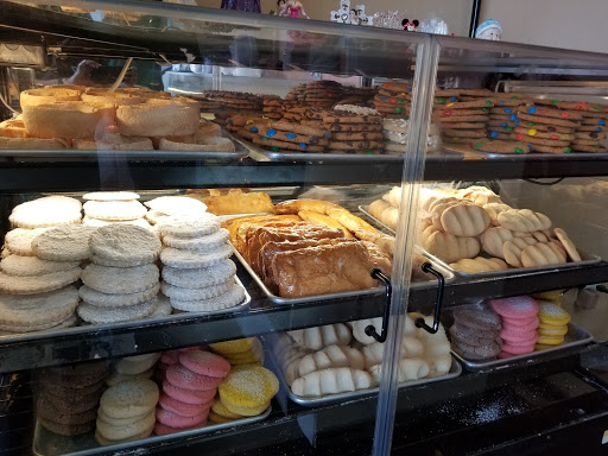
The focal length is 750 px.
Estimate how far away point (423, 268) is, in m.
1.168
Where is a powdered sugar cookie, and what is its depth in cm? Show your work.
Location: (116, 297)
Endpoints: (81, 297), (157, 293)
Size in pixels = √((157 - 81)² + (297 - 293)²) = 76 px
Real size ≈ 10.0 cm
Depth = focal length · real size / size in pixels = 750 · 10.0 / 76 = 98.7 cm
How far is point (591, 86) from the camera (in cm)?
143.0
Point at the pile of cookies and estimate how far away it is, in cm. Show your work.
Location: (355, 356)
Endpoints: (279, 361), (448, 352)
Size in pixels = √((448 - 279)² + (361 - 352)²) = 169 px
Real size ≈ 27.4 cm
Depth = focal length · real size / size in pixels = 750 · 27.4 / 169 = 121.6 cm
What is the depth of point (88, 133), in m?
0.969
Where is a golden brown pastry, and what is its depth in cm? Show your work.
Location: (304, 207)
Endpoints: (274, 207), (339, 206)
Size in pixels = √((339 - 274)² + (207 - 206)²) = 65 px
Real size ≈ 11.1 cm
Depth = focal length · real size / size in pixels = 750 · 11.1 / 65 = 128.1 cm
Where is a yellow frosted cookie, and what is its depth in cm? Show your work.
Location: (248, 390)
Endpoints: (221, 399), (276, 378)
Size in pixels = √((276 - 221)² + (399 - 378)²) = 59 px
Real size ≈ 8.7 cm
Depth = focal length · real size / size in pixels = 750 · 8.7 / 59 = 110.6 cm
